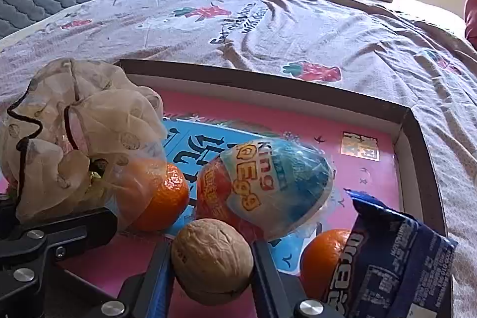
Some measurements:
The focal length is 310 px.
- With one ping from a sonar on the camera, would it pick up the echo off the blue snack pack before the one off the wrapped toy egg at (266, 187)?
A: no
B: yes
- B
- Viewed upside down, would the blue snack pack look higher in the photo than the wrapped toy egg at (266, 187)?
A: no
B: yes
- B
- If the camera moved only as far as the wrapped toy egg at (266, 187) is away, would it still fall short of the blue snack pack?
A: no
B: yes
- A
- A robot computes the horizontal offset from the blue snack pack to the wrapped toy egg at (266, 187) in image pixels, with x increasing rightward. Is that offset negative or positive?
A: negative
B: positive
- A
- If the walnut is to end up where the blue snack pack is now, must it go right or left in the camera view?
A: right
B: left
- A
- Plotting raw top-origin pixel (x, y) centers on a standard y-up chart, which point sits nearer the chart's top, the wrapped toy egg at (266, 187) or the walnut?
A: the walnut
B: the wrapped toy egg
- A
